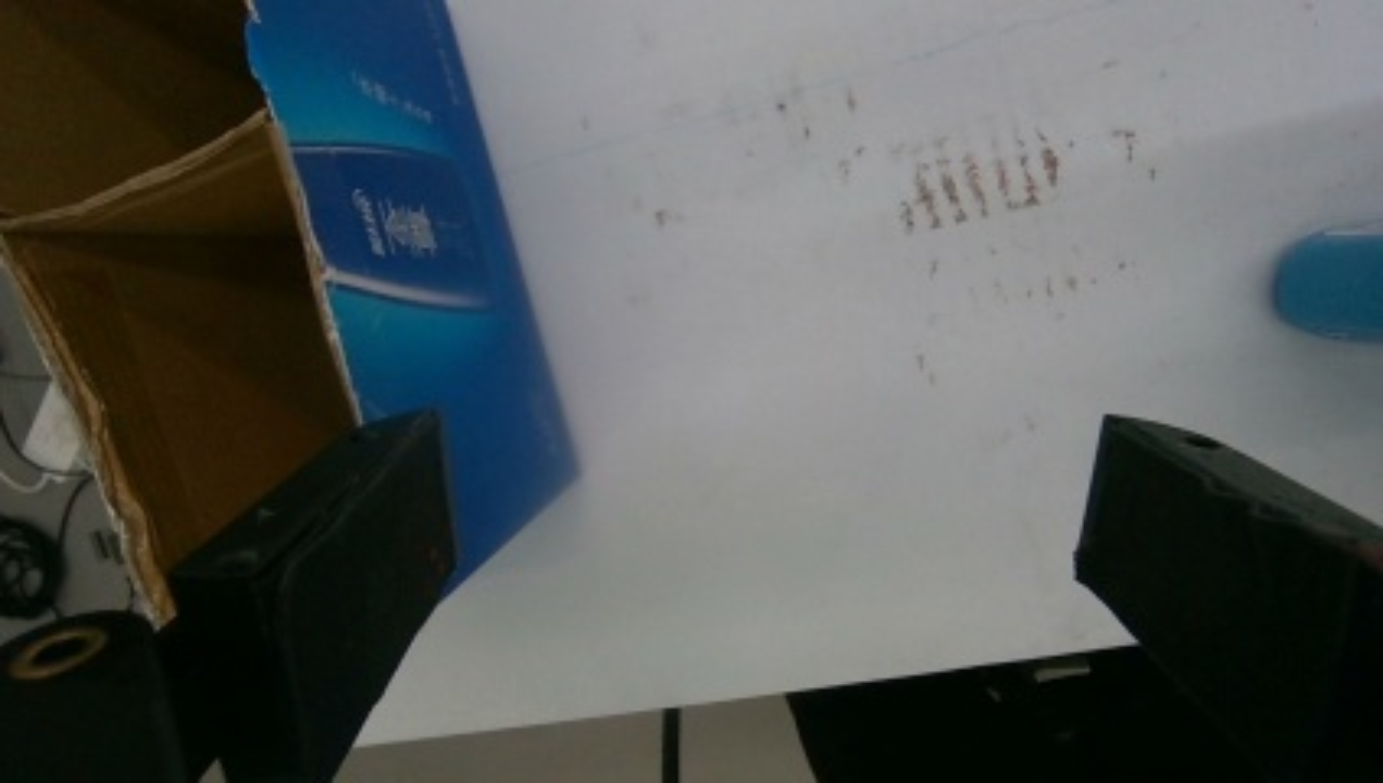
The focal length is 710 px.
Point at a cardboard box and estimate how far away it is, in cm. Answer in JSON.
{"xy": [256, 230], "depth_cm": 30.1}
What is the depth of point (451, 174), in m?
0.301
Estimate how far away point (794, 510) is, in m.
0.365
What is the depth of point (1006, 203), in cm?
32.7
